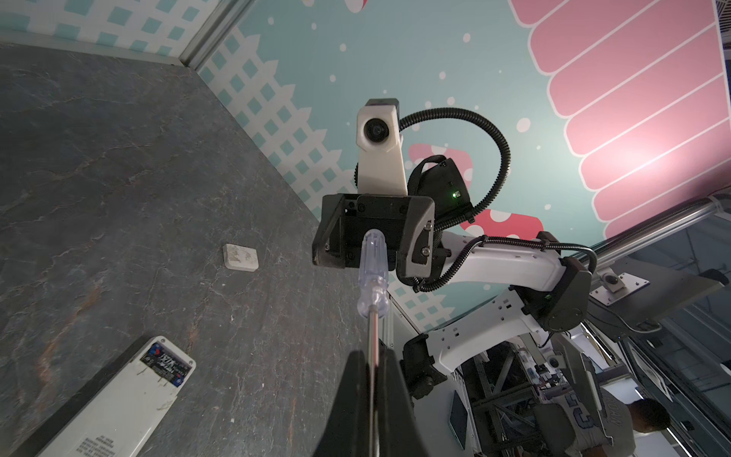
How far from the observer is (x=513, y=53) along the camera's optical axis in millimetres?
561

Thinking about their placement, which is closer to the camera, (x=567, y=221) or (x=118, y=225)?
(x=118, y=225)

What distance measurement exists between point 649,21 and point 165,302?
0.962m

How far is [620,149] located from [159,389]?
0.946 metres

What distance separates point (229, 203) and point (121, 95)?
20.7 centimetres

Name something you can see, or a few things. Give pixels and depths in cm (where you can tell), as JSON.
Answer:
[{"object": "white remote control", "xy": [118, 398], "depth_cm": 22.0}, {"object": "clear-handled screwdriver", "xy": [372, 269]}]

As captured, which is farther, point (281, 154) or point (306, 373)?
point (281, 154)

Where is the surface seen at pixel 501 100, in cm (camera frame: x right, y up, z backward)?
(30.8, 26.3, -59.9)

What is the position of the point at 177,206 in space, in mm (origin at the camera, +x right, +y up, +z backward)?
(-282, 19, -374)

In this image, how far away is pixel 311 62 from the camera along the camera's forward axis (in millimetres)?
600

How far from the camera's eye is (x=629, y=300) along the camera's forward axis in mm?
661

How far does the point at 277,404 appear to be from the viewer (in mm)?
349

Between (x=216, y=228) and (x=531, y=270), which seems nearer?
(x=531, y=270)

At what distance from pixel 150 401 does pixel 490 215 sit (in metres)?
0.740

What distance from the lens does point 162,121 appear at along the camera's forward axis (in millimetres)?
429

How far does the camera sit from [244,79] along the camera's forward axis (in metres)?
0.626

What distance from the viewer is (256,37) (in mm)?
589

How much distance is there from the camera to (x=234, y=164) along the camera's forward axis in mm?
530
